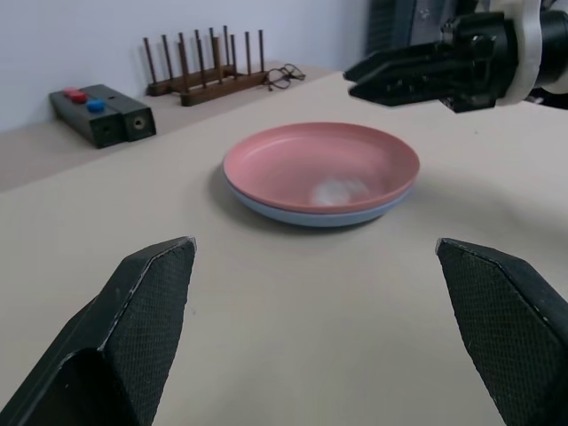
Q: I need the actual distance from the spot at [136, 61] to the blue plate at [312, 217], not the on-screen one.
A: 51.5 cm.
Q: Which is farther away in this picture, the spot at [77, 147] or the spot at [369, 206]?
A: The spot at [77, 147].
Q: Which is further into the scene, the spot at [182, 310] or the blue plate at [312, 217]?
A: The blue plate at [312, 217].
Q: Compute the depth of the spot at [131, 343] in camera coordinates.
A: 6.4 cm.
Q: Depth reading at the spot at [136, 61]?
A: 60.5 cm.
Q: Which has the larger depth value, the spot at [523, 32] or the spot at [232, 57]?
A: The spot at [232, 57].
